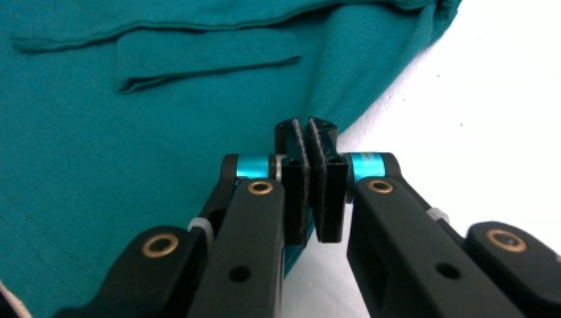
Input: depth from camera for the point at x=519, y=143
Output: 5.2 in from the camera.
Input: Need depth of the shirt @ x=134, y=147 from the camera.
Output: Roughly 5.6 in from the viewpoint.
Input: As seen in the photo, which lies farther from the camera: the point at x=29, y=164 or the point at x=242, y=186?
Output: The point at x=29, y=164 sits farther back.
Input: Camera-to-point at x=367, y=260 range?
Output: About 2.9 in.
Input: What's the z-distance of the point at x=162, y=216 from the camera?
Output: Maybe 4.7 in.
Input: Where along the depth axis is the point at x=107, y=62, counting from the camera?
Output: Somewhere near 7.0 in.
